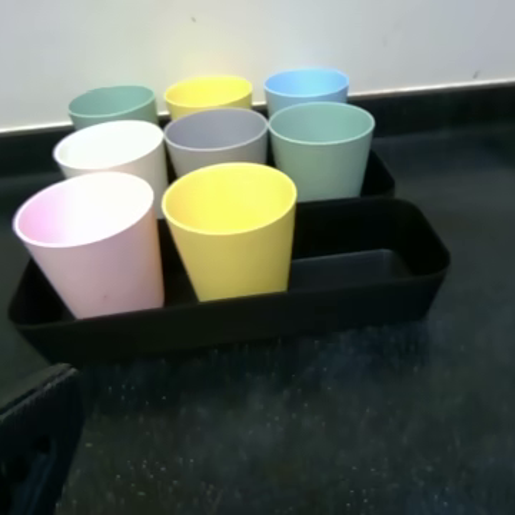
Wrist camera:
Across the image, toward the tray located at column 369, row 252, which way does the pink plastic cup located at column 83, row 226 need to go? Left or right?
right
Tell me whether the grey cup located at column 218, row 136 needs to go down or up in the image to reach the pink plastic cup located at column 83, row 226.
down
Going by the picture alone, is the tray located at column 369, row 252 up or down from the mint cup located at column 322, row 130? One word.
down
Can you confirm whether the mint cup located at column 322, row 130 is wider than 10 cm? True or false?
False.
